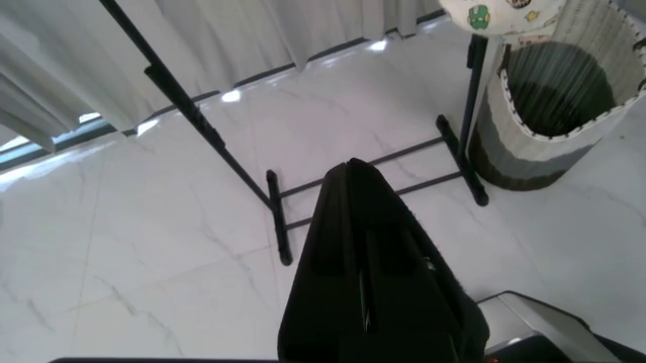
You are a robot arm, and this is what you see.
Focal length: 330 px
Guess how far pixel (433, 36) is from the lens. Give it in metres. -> 1.576 m
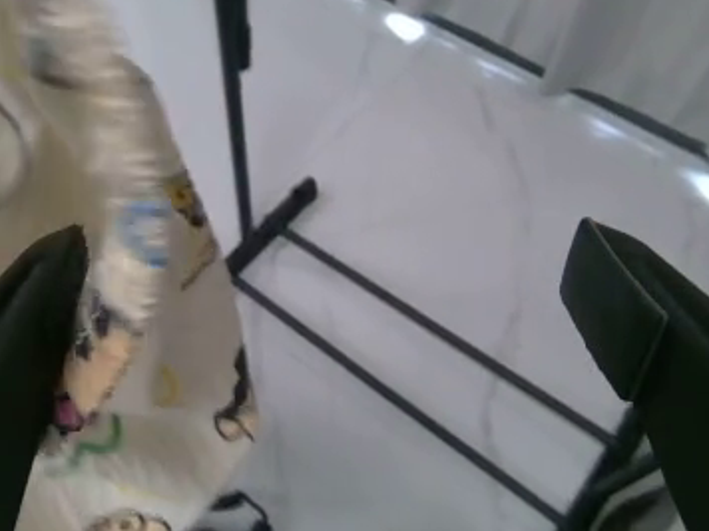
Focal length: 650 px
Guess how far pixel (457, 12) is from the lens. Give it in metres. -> 1.579 m
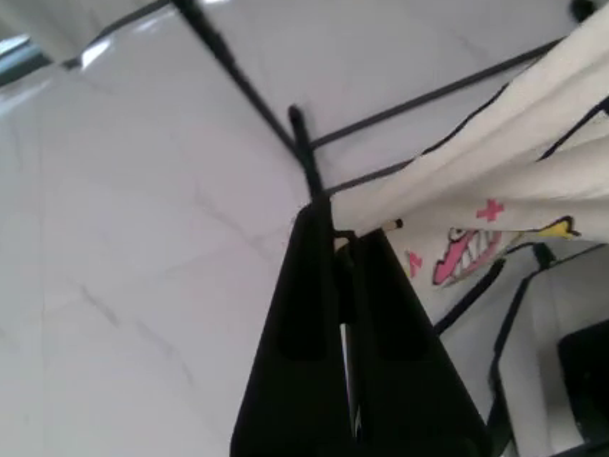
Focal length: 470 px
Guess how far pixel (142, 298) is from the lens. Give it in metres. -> 1.209 m
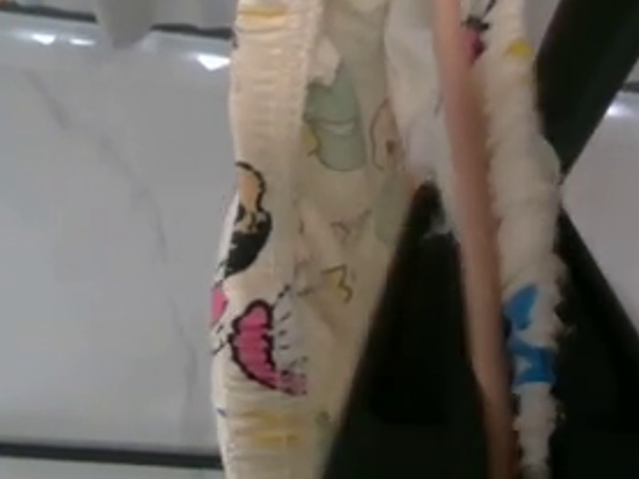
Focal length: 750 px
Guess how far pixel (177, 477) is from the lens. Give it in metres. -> 1.054 m
